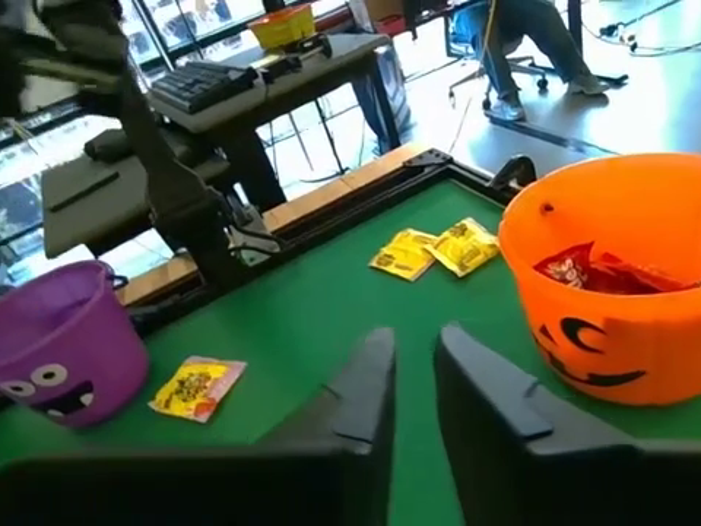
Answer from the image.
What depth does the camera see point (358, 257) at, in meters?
0.632 m

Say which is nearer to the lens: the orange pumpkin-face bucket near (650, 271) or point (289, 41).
the orange pumpkin-face bucket near (650, 271)

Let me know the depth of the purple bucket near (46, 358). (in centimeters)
44.8 cm

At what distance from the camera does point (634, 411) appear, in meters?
0.346 m

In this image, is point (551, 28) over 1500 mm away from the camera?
yes

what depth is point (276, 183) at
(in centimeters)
102.2 cm

